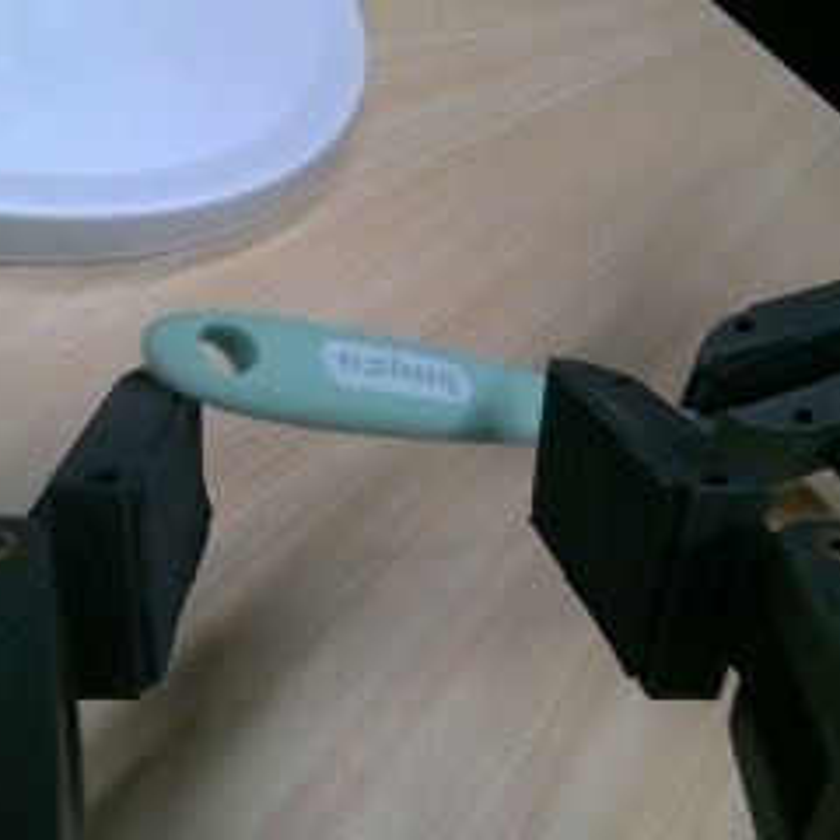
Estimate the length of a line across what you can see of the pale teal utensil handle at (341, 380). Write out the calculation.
True span ≈ 1.3 cm
Edge pixels: (334, 427), (350, 330)
Span in the image = √((350 - 334)² + (427 - 330)²) = 98 px
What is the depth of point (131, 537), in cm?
7.2
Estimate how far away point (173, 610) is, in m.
0.084
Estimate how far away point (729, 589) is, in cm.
7.4
